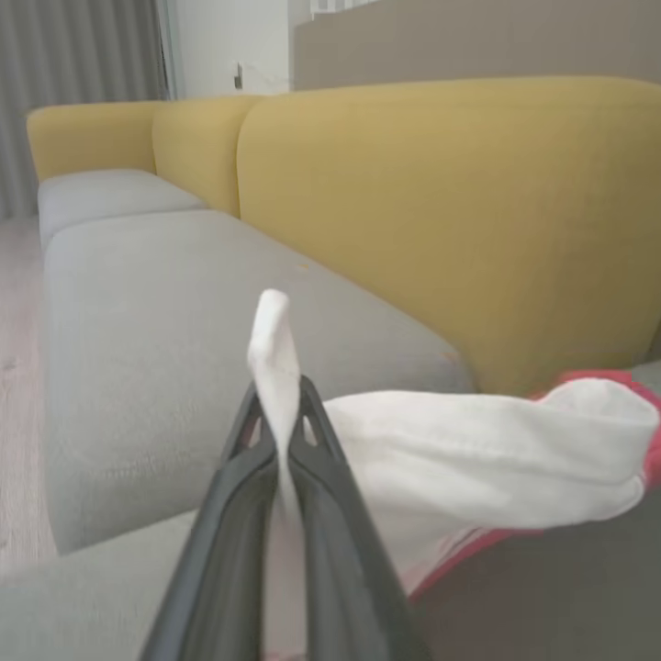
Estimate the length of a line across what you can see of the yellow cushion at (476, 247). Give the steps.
True size ≈ 45.3 cm
Opposite edges: (473, 80), (479, 380)
Apparent size = √((479 - 473)² + (380 - 80)²) = 300 px
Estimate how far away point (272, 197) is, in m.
1.212
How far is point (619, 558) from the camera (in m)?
0.286
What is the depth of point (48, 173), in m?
2.370
